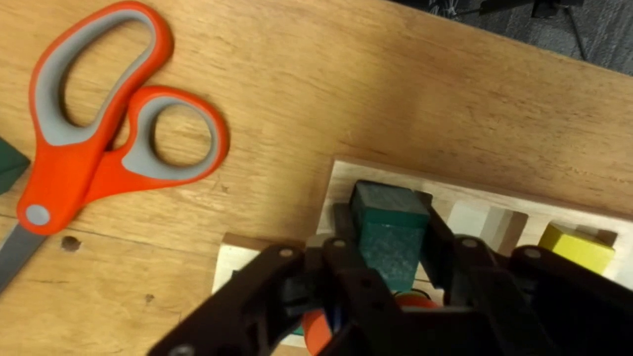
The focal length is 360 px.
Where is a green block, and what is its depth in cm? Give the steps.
Position in the image: (392, 242)
Edges: (355, 230), (422, 245)
Span in pixels = √((422 - 355)² + (245 - 230)²) = 69 px
Real span ≈ 2.8 cm
Distance = focal length · real span / span in pixels = 360 · 2.8 / 69 = 14.6 cm
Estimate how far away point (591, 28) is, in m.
0.989
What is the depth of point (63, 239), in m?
0.182
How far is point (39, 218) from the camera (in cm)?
16.8
